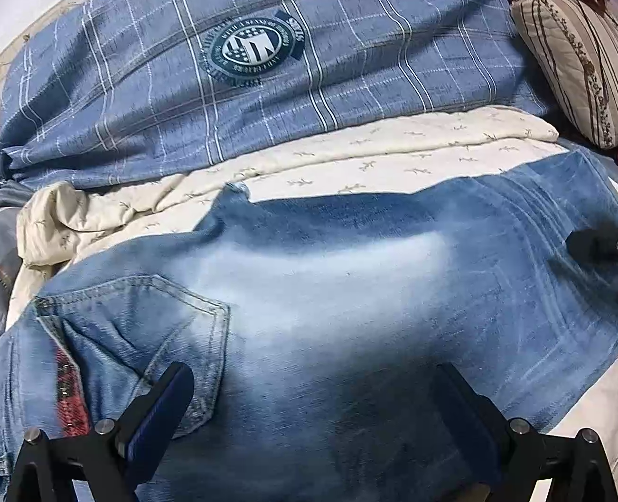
camera range to pixel x=467, y=131 - 12.6 inches
pixel x=224, y=403 z-depth - 4.8 inches
which farther pixel x=405, y=265 or pixel x=281, y=127 - Pixel x=281, y=127
true distance pixel x=224, y=403 to pixel x=405, y=265 - 4.9 inches
3D dist pixel x=469, y=138 to pixel x=467, y=131 - 0.8 inches
